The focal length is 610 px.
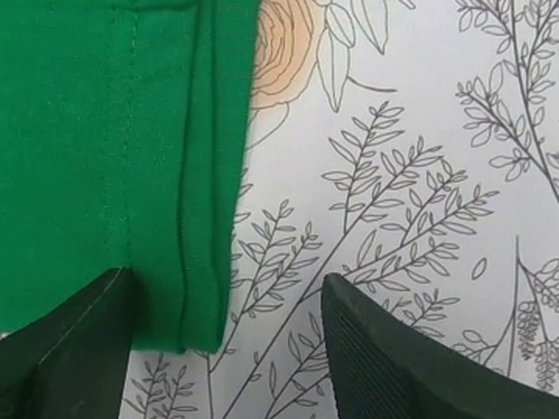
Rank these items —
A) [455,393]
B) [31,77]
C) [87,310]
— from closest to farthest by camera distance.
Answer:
1. [455,393]
2. [87,310]
3. [31,77]

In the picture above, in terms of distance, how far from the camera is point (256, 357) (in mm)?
156

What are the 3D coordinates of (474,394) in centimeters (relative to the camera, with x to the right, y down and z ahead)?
(2.4, 2.3, 7.8)

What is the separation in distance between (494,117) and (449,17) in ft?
0.09

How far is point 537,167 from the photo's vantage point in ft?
0.50

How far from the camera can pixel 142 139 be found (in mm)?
145

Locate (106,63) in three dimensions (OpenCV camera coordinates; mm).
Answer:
(-41, -35, 143)

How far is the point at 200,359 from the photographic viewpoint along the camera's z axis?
0.15 metres

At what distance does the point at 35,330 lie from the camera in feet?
0.32

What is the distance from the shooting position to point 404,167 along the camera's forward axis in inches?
5.97

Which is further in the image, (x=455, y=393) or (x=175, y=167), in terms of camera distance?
(x=175, y=167)

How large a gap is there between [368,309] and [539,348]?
0.07 m

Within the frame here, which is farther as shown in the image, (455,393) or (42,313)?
(42,313)

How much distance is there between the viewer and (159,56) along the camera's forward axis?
0.14m

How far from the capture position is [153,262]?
5.86 inches

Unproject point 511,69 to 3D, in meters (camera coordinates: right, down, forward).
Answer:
(0.055, -0.033, 0.150)

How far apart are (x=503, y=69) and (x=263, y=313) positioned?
0.272 feet

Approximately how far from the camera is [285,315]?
15.5 centimetres

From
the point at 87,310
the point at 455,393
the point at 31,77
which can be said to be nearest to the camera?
the point at 455,393

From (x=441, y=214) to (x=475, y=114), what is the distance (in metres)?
0.03

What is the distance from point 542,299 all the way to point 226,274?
79 millimetres

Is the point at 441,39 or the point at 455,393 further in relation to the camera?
the point at 441,39

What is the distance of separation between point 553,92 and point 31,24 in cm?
12.6
